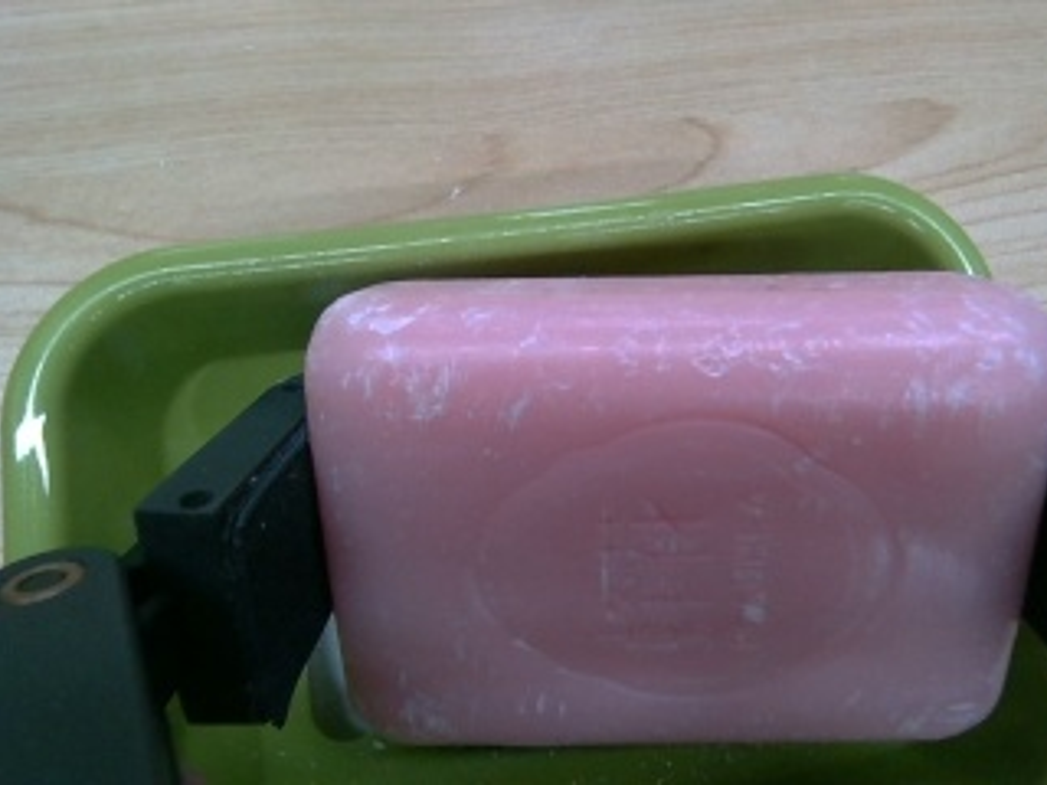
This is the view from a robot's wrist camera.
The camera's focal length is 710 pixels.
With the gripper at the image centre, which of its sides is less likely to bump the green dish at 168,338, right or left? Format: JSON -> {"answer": "right"}
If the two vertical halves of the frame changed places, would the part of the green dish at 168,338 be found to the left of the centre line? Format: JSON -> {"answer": "no"}
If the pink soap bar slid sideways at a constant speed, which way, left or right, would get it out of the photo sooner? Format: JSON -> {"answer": "right"}
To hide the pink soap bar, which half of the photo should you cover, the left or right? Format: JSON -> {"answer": "right"}
